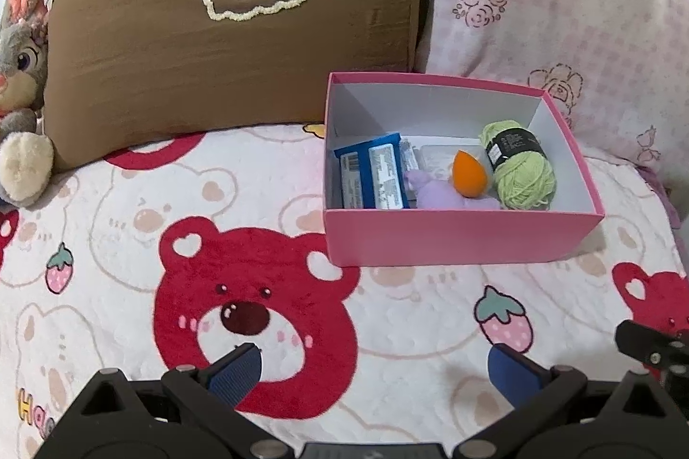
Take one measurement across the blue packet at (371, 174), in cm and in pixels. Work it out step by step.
Real span ≈ 7.4 cm
Opposite edges: (340, 179), (402, 170)
Span in pixels = √((402 − 340)² + (179 − 170)²) = 63 px
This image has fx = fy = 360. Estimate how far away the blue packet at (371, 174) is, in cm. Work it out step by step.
Distance from the camera = focal length × real span ÷ span in pixels = 360 × 7.4 ÷ 63 = 42.3 cm
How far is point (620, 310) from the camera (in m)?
0.38
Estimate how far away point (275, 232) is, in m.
0.41
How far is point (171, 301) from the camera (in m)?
0.36
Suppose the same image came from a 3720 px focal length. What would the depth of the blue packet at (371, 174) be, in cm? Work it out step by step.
Distance from the camera = focal length × real span ÷ span in pixels = 3720 × 7.4 ÷ 63 = 437.0 cm
